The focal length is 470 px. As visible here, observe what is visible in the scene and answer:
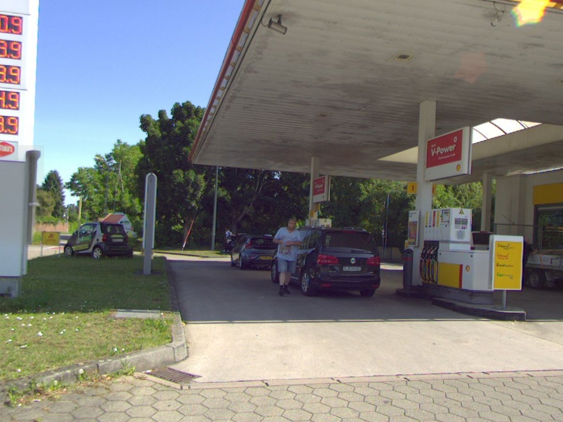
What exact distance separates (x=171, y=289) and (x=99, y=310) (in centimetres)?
290

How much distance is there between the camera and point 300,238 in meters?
11.5

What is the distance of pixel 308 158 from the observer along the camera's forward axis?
825 inches

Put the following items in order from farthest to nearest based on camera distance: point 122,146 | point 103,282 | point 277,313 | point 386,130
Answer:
1. point 122,146
2. point 386,130
3. point 103,282
4. point 277,313

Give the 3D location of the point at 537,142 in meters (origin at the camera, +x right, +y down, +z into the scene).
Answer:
(8.97, -2.29, 17.07)

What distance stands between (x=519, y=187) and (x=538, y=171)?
1.13m

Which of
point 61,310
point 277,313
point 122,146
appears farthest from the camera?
point 122,146

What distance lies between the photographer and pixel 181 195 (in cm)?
3654

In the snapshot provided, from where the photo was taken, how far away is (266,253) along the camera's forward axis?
18726mm

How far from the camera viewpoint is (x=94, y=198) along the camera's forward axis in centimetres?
5234

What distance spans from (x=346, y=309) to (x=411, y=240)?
392 centimetres

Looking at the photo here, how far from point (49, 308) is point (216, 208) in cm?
3432

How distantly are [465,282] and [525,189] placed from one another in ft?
48.0

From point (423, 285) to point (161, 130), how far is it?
3090 cm

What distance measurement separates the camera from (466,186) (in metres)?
37.3

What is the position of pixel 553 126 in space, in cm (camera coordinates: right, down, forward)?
(896, -268, 1607)

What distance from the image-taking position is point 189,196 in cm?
3646

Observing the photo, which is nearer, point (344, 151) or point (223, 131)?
point (223, 131)

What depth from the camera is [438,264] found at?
10793 millimetres

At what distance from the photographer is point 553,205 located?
2085 centimetres

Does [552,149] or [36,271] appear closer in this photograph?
[36,271]

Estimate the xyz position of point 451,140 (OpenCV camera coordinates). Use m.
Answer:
(3.83, -1.53, 10.92)

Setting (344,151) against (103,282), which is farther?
(344,151)
